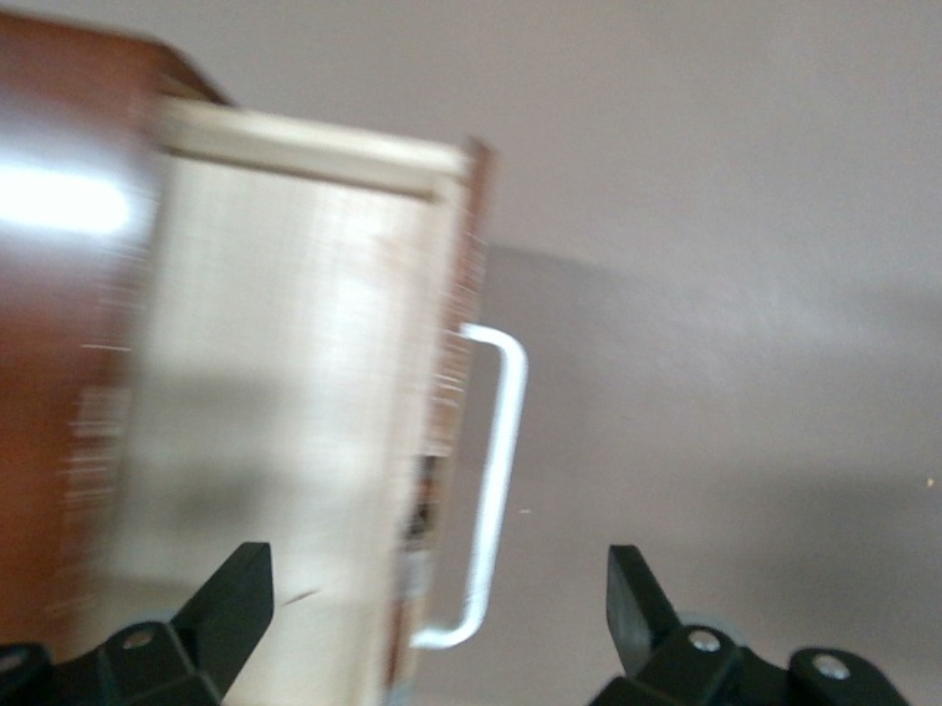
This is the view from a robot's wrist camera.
what in-plane offset gets the end effector aligned with the tray @ (280, 368) in the wrist cam view
Answer in metres.
Left by 0.083 m, up by 0.048 m
How far forward, along the gripper's axis, is the tray @ (280, 368) from the tips of the jaws, in metres?
0.112 m
